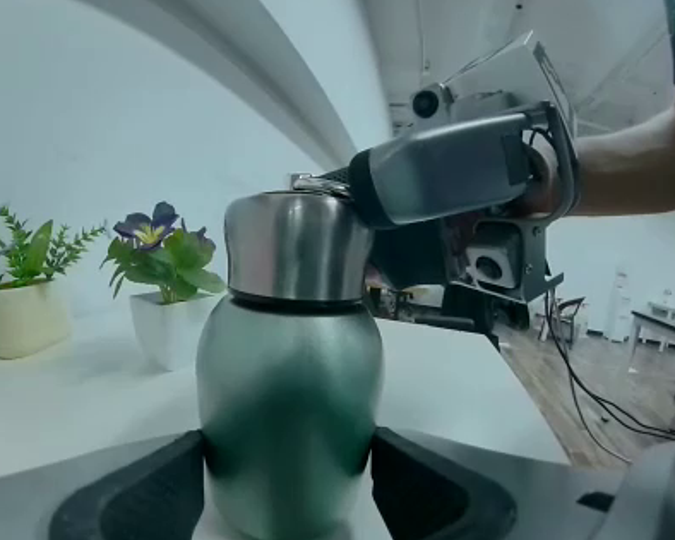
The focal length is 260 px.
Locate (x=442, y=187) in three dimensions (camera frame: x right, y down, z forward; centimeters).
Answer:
(3.0, -2.4, 7.4)

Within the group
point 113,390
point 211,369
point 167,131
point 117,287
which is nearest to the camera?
point 211,369

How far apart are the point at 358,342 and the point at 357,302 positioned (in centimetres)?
1.2

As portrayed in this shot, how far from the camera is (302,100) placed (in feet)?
3.147

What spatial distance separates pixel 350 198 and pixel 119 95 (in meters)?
0.562

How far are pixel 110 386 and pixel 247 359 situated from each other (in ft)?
0.668

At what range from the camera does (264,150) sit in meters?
0.840

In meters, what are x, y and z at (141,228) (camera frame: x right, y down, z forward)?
(-0.159, -0.039, 0.177)

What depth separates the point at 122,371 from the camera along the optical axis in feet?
0.585

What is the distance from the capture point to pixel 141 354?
21.9 cm

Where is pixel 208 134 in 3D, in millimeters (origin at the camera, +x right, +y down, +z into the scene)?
(-309, -354, 576)

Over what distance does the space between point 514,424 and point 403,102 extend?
14.217ft

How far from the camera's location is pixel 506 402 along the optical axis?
0.677 ft

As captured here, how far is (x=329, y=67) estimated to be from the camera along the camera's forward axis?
0.953m

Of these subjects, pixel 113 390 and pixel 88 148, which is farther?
pixel 88 148

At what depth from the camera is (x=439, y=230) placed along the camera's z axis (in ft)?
0.560

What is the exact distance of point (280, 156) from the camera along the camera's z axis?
947mm

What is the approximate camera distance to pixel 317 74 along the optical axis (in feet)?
2.734

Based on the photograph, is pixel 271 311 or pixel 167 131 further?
pixel 167 131

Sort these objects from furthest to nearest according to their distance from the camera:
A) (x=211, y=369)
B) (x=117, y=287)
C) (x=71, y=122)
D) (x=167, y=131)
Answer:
1. (x=167, y=131)
2. (x=71, y=122)
3. (x=117, y=287)
4. (x=211, y=369)

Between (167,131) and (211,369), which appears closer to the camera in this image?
(211,369)

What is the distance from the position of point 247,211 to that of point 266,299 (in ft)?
0.077

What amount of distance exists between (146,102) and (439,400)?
673 millimetres
